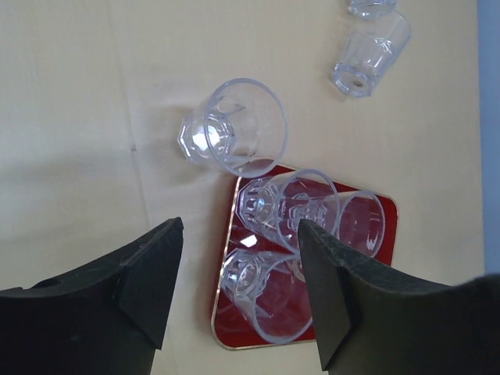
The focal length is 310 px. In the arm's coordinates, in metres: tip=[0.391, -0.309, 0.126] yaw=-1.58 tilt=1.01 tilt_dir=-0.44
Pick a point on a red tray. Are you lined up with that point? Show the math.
Red tray: pixel (233, 333)
Where the gripper would land if lowered straight down: (168, 211)
Offset right in the picture: about 0.055 m
Offset up in the picture: about -0.109 m
Picture right, in the arm's axes = (cos(yaw), sin(yaw)) = (cos(-1.58), sin(-1.58)) = (-0.009, -1.000)
Picture up, in the arm's axes = (-sin(yaw), cos(yaw)) = (1.000, -0.009)
Move = offset right * picture right + offset up * picture up = 0.055 * (-0.009, -1.000) + (-0.109) * (1.000, -0.009) = (-0.109, -0.054) m
New position = tip + move = (0.391, -0.309) + (-0.109, -0.054) = (0.282, -0.363) m
Length of the move = sqrt((-0.109)^2 + (-0.054)^2) = 0.122 m
Lined up (within 0.02 m)? 0.122 >= 0.02, so no
